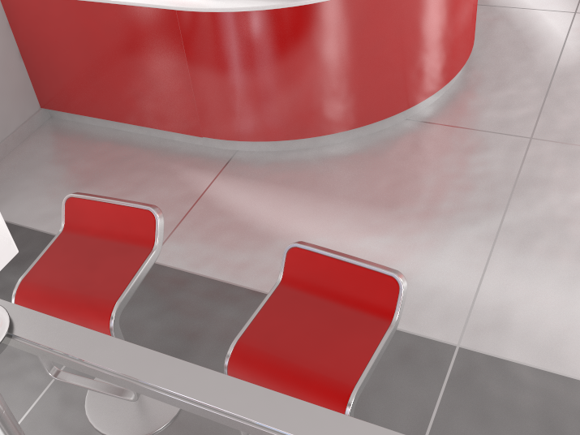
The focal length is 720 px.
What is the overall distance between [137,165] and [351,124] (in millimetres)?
1235

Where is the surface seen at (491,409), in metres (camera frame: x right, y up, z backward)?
(0.74, -0.71, -2.70)

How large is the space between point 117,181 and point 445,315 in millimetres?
1973

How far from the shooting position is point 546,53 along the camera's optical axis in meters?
4.58

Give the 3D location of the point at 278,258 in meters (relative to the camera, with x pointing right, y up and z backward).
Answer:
(-0.05, -0.19, -3.41)

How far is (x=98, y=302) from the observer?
227 centimetres

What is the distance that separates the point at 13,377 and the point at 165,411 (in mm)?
417

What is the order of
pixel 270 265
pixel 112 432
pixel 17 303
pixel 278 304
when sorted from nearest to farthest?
1. pixel 112 432
2. pixel 278 304
3. pixel 17 303
4. pixel 270 265

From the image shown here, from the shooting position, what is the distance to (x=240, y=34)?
357 cm

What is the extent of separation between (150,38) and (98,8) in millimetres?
326

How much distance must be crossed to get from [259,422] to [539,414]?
149 centimetres

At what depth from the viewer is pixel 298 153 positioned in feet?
13.2

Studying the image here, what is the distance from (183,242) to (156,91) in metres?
0.96

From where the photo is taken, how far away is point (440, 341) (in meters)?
2.96

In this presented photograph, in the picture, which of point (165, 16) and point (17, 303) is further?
point (165, 16)

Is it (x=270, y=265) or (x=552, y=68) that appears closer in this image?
(x=270, y=265)

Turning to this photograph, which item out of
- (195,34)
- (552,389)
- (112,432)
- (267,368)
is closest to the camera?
(112,432)

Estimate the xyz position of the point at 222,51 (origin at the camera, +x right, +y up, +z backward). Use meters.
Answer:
(-0.34, 0.84, -3.65)

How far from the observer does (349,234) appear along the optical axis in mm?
3494

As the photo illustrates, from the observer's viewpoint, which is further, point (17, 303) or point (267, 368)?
point (17, 303)

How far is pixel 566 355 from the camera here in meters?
2.86

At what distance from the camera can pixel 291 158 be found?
400 centimetres

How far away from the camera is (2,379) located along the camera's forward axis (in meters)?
1.73
